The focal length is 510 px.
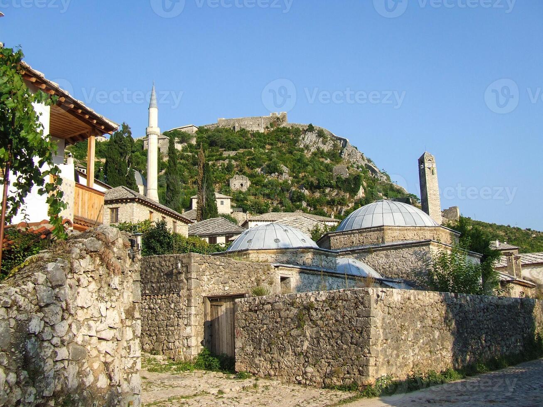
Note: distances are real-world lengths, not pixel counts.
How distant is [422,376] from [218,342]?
5.07 m

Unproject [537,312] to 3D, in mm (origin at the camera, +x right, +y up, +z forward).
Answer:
(9449, -3855, 17984)

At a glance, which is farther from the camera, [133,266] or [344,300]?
[344,300]

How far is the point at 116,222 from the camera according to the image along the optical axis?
32.3m

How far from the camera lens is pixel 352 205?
234 ft

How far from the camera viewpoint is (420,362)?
36.9 ft

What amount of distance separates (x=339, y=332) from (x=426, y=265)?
12.1 meters

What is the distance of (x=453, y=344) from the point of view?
12.6m

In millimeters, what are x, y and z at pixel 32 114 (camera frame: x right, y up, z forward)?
(-2865, 1064, 6078)

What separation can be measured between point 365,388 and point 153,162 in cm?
3957

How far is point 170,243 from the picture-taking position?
24109 mm

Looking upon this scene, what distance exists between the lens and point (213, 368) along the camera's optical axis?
1237 cm

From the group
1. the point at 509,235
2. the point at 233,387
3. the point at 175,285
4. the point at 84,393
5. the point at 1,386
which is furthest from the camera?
the point at 509,235

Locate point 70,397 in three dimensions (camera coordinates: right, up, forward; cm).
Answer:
(-219, -212, 554)

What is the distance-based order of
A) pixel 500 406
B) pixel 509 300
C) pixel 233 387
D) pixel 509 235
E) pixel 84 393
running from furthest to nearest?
1. pixel 509 235
2. pixel 509 300
3. pixel 233 387
4. pixel 500 406
5. pixel 84 393

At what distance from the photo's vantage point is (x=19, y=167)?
252 inches

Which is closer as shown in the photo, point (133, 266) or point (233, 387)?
point (133, 266)

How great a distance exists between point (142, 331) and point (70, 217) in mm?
4372

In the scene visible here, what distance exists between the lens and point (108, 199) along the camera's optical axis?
32.8 meters

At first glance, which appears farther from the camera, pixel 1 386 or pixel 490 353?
pixel 490 353

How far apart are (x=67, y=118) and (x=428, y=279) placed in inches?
591

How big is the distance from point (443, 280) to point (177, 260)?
32.5 ft

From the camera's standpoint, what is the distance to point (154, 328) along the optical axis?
13531mm
